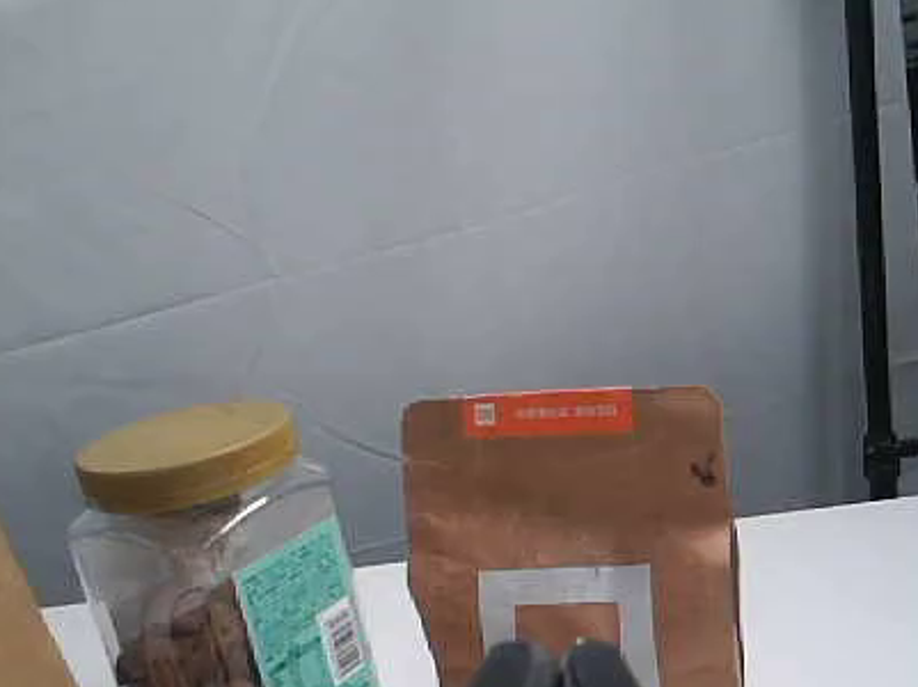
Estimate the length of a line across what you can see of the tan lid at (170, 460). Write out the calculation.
Physical span ≈ 9.4 cm
Opposite edges: (81, 483), (297, 430)
Apparent span = √((297 − 81)² + (483 − 430)²) = 222 px
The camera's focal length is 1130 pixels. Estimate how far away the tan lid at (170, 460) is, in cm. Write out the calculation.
Depth = focal length × physical span / apparent span = 1130 × 9.4 / 222 = 47.8 cm
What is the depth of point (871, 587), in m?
0.624
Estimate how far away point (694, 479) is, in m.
0.427
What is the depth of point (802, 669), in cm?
55.8
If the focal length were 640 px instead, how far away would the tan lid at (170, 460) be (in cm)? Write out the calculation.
Depth = focal length × physical span / apparent span = 640 × 9.4 / 222 = 27.1 cm
